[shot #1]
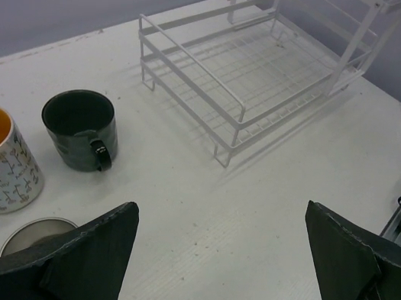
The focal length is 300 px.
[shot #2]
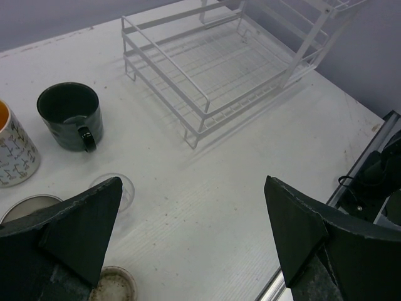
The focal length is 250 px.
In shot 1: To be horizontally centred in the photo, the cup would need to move right.
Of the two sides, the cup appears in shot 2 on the left.
